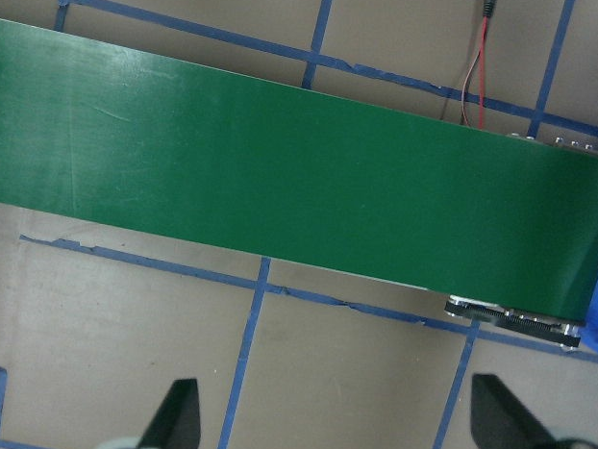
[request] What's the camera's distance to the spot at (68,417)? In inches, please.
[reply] It's about 19.2 in away.
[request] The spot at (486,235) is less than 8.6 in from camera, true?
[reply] nope
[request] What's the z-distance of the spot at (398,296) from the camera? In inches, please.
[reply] Approximately 19.0 in.
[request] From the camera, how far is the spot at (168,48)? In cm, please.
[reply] 43.3 cm.
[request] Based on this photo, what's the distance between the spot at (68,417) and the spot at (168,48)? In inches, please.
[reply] It comes to 16.0 in.
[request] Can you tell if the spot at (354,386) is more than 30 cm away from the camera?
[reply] yep
